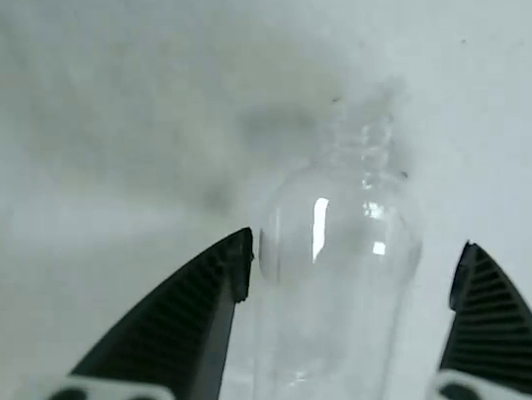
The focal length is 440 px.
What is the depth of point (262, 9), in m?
0.114
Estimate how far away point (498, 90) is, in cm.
13.5
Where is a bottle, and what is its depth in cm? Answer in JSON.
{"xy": [340, 239], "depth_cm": 14.0}
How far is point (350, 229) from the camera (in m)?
0.139
